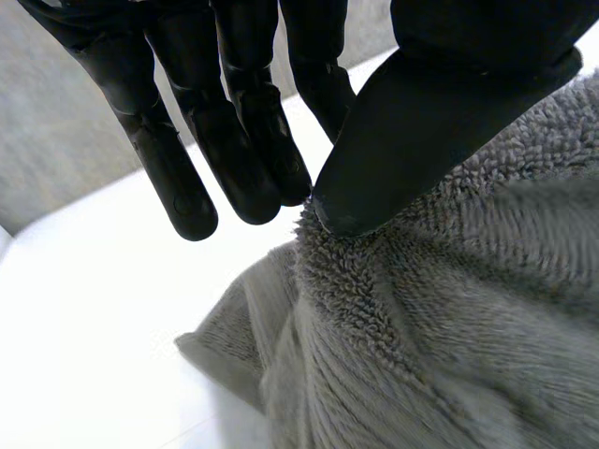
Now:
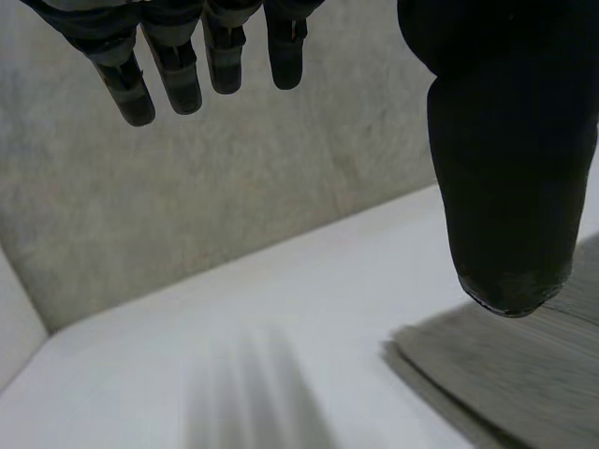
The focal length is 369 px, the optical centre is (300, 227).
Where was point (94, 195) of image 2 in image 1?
[15, 82]
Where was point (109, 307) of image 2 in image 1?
[67, 203]
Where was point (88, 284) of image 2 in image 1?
[38, 182]
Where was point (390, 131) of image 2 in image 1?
out of view
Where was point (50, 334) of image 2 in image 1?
[12, 235]
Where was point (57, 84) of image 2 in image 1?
out of view
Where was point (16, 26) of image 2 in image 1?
out of view
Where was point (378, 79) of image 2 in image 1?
out of view
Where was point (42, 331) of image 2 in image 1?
[2, 232]
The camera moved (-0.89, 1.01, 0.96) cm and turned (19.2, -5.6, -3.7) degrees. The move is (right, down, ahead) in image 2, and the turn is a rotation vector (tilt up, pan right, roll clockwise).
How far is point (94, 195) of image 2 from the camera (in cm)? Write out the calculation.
In image 1: (15, 82)
Lens distortion: small
Without the rotation = (15, 82) rotated by (-19.2, 5.6, 3.7) degrees = (91, 203)
Disparity in y = 203 - 195 = 8 px, too small to triangulate
Depth: about 61.2 cm
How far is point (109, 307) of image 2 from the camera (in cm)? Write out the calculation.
In image 1: (67, 203)
Lens distortion: small
Without the rotation = (67, 203) rotated by (-19.2, 5.6, 3.7) degrees = (107, 313)
Disparity in y = 313 - 307 = 6 px, too small to triangulate
Depth: about 64.5 cm
